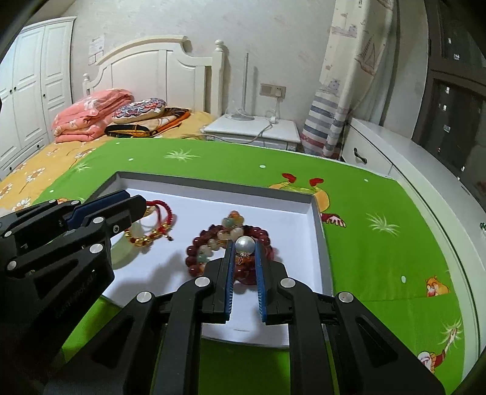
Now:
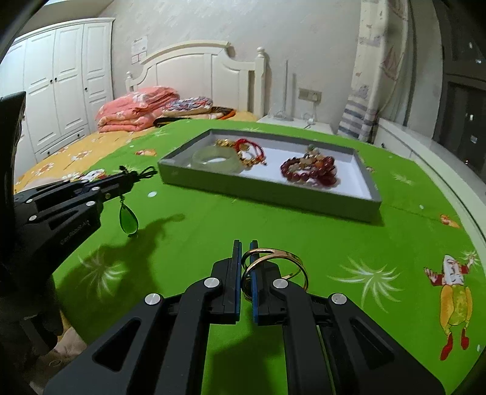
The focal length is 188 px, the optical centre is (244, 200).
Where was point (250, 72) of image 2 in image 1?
[206, 68]
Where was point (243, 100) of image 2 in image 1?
[199, 99]
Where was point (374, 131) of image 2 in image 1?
[346, 132]
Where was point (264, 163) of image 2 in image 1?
[169, 236]
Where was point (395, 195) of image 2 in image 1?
[367, 269]
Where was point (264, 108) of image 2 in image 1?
[222, 106]
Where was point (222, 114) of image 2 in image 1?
[174, 117]
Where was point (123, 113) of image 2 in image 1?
[75, 122]
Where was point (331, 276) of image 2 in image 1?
out of view
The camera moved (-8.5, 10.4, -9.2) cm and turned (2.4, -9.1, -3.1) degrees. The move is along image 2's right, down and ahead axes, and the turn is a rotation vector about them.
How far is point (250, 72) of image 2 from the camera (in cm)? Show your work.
In image 1: (206, 68)
Lens distortion: too large to triangulate
Depth by eye ≈ 120.9 cm
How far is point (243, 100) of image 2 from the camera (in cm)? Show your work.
In image 1: (199, 99)
Lens distortion: too large to triangulate
Depth by eye ≈ 136.0 cm
